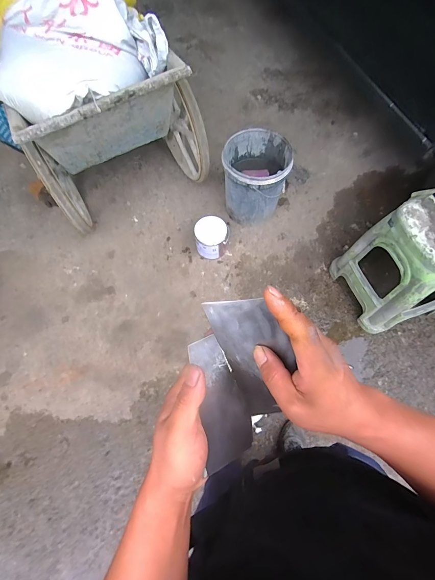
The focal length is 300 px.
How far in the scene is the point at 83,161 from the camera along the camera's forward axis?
4.165ft

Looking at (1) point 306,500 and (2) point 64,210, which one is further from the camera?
(2) point 64,210

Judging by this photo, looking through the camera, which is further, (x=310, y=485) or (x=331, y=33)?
(x=331, y=33)

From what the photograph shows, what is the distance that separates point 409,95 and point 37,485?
7.434ft

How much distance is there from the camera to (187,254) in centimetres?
159.5

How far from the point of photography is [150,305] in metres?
1.50

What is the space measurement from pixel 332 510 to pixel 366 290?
117.9 cm

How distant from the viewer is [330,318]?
1436mm

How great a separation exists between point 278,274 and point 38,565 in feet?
5.11

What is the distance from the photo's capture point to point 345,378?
0.816 feet

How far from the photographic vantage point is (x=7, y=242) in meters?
1.68

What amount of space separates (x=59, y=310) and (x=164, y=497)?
1.47 m

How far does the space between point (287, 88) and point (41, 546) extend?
2910 millimetres

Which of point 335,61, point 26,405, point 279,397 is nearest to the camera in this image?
point 279,397

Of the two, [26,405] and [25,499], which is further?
[26,405]

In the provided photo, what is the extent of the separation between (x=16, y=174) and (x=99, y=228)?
78.9 cm

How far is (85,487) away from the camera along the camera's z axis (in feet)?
4.01

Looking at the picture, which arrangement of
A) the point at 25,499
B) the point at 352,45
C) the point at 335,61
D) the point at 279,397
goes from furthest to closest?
the point at 335,61 → the point at 352,45 → the point at 25,499 → the point at 279,397

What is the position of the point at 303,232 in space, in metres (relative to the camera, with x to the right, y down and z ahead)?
(0.475, -0.322, 1.652)

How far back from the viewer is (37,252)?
5.376 feet

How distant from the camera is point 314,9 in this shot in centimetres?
174.8

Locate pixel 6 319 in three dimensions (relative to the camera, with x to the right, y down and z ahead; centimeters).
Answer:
(-106.6, 15.1, 150.6)

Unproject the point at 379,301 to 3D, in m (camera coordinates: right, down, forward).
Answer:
(0.687, 0.049, 1.260)
